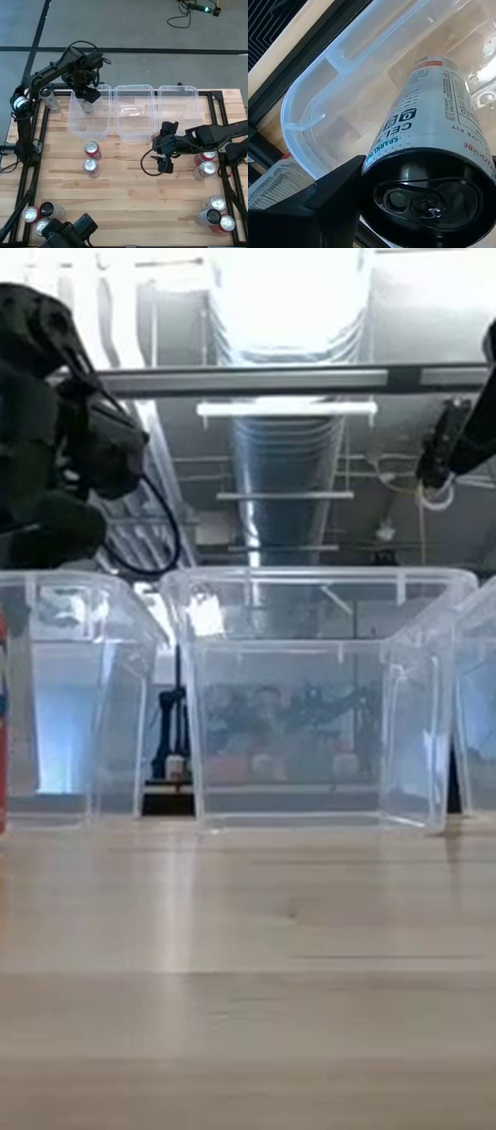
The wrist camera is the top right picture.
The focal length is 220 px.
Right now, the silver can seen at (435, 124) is 0.03 meters from the gripper tips.
